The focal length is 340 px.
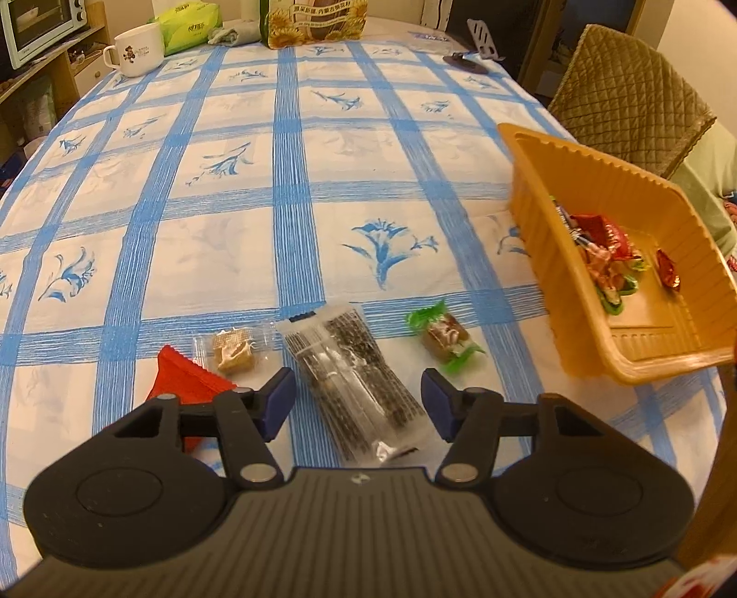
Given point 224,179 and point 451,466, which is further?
point 224,179

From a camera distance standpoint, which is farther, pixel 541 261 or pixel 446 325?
pixel 541 261

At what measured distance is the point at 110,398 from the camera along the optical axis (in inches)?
6.00

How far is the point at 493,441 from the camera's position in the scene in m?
0.070

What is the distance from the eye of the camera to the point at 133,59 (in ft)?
1.226

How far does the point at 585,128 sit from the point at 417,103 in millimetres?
668

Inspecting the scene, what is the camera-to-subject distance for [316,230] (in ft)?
0.771

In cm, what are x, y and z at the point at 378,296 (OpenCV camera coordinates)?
(1.1, 0.3, 21.0)

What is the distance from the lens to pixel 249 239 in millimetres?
225

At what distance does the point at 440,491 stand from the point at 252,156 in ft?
0.971

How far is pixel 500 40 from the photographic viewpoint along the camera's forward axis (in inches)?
31.37

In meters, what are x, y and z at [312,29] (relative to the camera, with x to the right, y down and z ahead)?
(-0.082, -0.453, 0.465)

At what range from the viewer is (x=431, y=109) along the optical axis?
366 mm

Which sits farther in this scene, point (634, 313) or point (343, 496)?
point (634, 313)

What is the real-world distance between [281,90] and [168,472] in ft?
1.384

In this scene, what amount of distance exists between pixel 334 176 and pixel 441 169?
0.100 m

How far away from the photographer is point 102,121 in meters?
0.321
